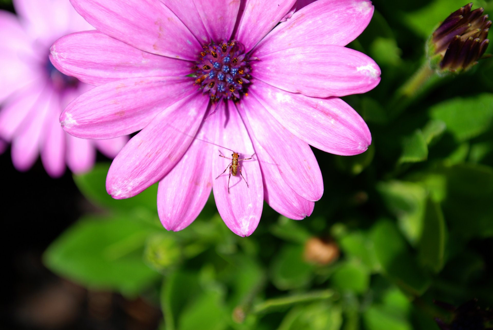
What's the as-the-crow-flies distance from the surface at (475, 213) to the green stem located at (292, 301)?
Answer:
Approximately 4.6 centimetres
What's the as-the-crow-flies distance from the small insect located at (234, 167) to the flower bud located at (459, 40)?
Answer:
Approximately 4.6 centimetres
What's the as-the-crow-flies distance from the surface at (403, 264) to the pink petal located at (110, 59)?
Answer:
Approximately 7.6 centimetres
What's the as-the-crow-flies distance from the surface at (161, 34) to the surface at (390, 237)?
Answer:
Approximately 6.8 centimetres
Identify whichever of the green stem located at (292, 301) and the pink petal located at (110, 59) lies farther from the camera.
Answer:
The green stem
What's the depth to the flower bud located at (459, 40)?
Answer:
Approximately 11.0 centimetres
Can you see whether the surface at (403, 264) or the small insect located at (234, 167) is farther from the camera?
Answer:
The surface at (403, 264)
